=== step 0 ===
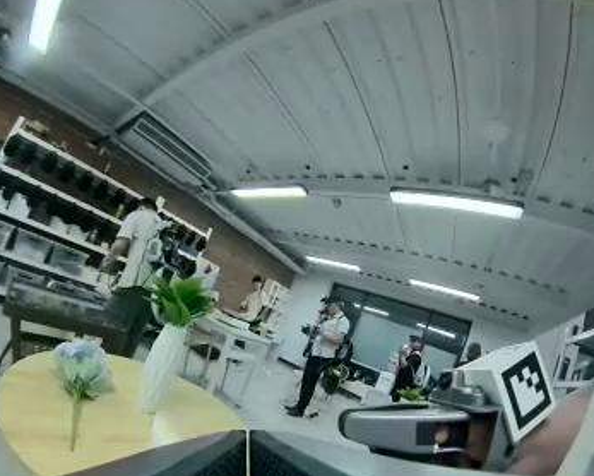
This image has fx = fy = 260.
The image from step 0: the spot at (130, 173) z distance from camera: 3.40 meters
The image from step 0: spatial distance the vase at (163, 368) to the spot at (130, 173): 3.87 meters
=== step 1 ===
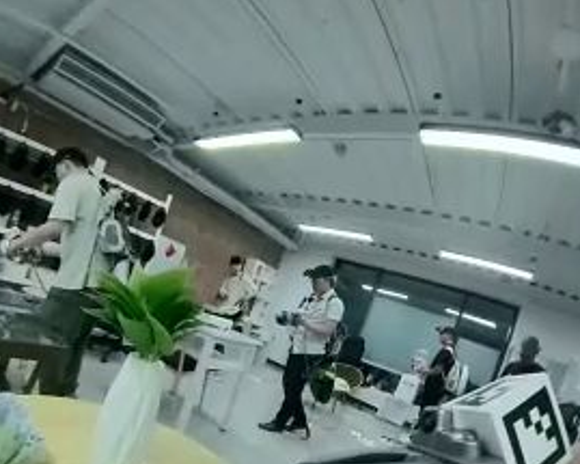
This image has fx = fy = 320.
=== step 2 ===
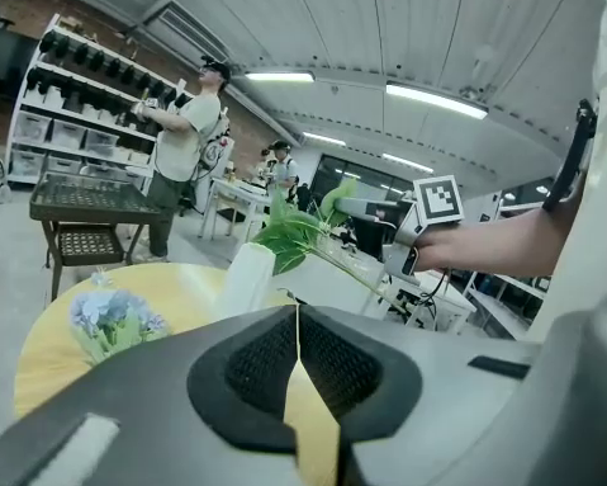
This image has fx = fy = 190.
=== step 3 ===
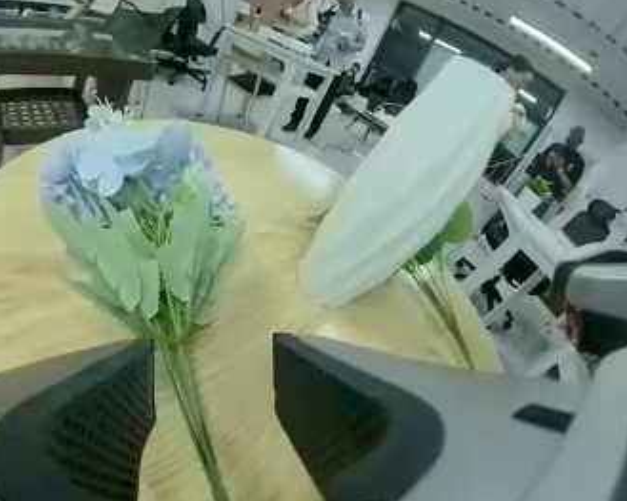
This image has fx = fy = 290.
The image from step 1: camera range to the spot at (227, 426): 2.31 meters
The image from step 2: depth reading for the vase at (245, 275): 0.24 meters
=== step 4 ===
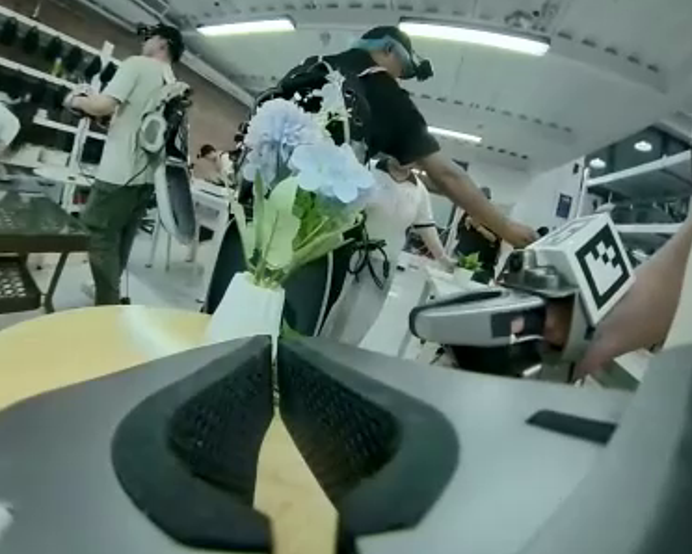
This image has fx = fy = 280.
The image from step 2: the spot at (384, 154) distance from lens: 4.18 meters
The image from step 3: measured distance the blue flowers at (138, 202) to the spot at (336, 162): 2.87 meters
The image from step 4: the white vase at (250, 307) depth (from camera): 0.24 meters
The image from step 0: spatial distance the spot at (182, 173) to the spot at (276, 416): 3.66 meters
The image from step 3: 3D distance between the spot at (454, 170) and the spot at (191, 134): 0.16 meters
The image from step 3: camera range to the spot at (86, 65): 0.51 meters
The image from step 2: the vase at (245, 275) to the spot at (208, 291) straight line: 0.27 meters
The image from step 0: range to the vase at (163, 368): 0.43 meters
